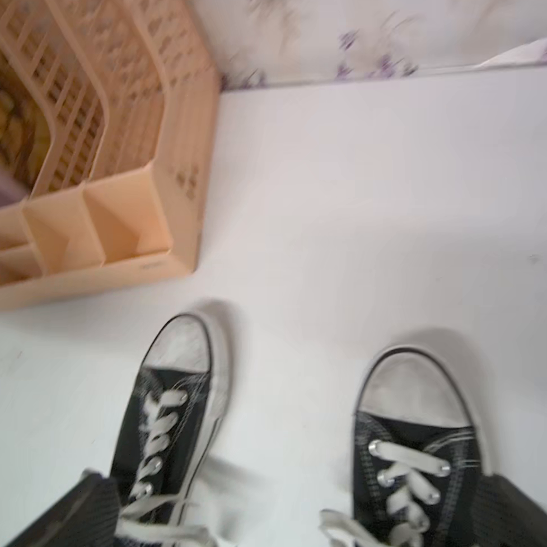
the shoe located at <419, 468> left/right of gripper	right
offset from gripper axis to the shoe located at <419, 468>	right by 3.1 inches / down by 4.2 inches
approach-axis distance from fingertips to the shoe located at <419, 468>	3.7 inches
